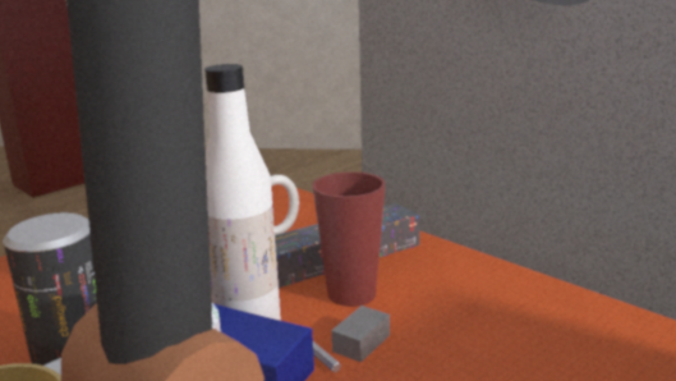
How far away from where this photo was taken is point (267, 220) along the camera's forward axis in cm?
55.7

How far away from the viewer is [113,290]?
0.28m

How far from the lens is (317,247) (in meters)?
0.67

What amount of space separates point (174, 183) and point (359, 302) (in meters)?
0.38

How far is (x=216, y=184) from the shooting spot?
532 millimetres

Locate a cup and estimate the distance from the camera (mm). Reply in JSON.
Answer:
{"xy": [350, 234], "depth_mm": 595}

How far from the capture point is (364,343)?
547 millimetres

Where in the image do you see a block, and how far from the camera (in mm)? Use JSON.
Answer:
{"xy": [361, 333], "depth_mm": 550}

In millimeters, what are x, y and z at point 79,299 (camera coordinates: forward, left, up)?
(513, 199, -84)

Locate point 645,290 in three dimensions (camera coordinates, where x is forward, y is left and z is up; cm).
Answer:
(86.1, -38.4, -12.6)

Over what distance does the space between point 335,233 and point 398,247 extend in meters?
0.15

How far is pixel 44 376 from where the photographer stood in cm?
41.0

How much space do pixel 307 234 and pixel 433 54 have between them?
1.387 ft

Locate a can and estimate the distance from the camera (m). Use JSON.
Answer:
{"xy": [50, 280], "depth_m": 0.496}

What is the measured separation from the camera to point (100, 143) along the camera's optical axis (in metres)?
0.27

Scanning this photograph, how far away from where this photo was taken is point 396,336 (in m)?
0.58
